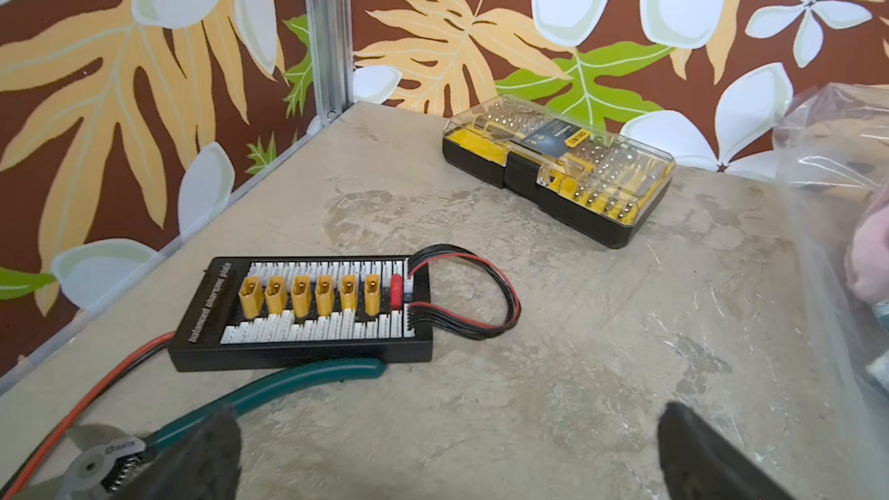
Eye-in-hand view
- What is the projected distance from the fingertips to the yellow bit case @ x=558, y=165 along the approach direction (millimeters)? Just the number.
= 261
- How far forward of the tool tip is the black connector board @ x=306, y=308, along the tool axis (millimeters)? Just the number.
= 128
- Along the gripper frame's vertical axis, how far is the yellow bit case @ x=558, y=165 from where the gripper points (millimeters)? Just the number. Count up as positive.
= -55
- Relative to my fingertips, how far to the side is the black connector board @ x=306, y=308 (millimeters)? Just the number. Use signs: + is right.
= -86
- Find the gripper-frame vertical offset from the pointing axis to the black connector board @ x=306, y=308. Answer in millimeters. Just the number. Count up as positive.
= -81
